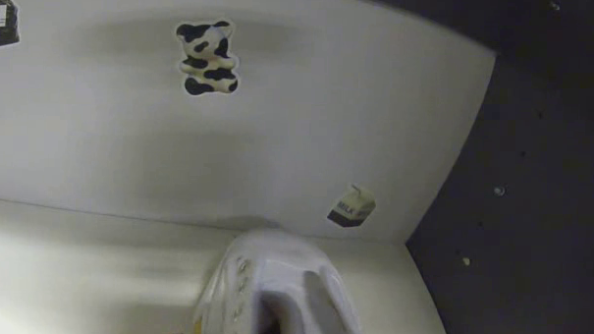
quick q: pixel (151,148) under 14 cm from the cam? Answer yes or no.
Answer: No.
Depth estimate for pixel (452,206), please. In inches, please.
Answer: 9.4 in.
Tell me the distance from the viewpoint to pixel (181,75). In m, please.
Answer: 0.174 m.
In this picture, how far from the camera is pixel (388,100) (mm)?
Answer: 208 mm.
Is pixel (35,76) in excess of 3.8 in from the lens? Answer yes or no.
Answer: Yes.
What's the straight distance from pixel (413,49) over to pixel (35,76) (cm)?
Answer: 25.1 cm.
